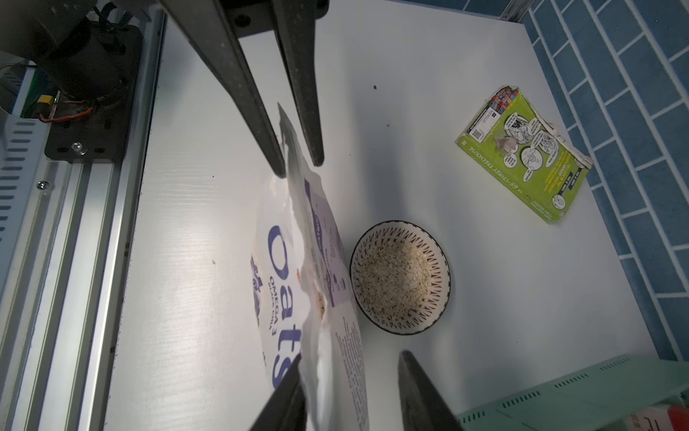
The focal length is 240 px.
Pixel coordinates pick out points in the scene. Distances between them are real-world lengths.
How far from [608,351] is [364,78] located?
0.534 m

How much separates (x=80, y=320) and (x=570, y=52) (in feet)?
2.872

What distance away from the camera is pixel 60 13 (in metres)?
0.213

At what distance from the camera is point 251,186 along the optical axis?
1.031ft

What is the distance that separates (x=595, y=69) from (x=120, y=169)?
79.8cm

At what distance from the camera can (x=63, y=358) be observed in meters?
0.231

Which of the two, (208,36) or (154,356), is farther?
(154,356)

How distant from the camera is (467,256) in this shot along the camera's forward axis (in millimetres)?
346

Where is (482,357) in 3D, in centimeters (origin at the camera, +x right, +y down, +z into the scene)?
(17.1, 15.9, 30.8)

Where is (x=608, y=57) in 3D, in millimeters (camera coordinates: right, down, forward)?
(479, -286, 445)

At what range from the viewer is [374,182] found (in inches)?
13.81

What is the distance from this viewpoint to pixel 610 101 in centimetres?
43.9

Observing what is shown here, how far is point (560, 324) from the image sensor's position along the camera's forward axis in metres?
0.345

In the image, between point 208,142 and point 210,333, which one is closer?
point 210,333

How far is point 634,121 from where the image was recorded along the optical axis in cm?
40.7

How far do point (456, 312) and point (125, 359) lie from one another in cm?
37.3

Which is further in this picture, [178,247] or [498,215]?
[498,215]

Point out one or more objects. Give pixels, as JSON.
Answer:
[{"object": "pouch", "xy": [283, 283]}]
